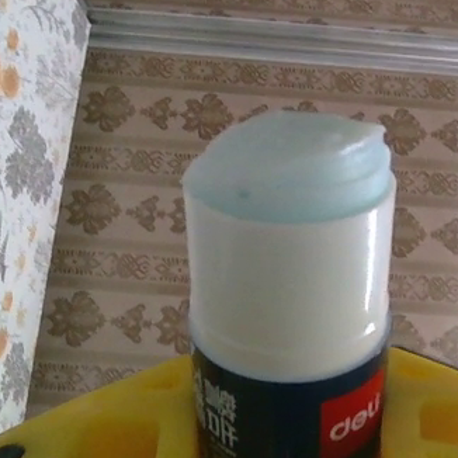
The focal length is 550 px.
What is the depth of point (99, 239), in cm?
71.2
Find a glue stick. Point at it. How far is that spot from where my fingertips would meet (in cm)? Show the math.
Where the fingertips would meet: at (286, 379), depth ≈ 9.4 cm
Glue stick: at (288, 195), depth ≈ 5.4 cm
Forward = object depth − fingertip depth = 5.4 − 9.4 = -4.0 cm
Right of the fingertips ≈ -0.1 cm
Down from the fingertips ≈ -3.3 cm
Distance = √(forward² + right² + down²) = √((-4.0)² + (-0.1)² + (-3.3)²) = 5.2 cm
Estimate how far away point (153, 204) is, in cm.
72.7
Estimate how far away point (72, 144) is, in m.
0.744
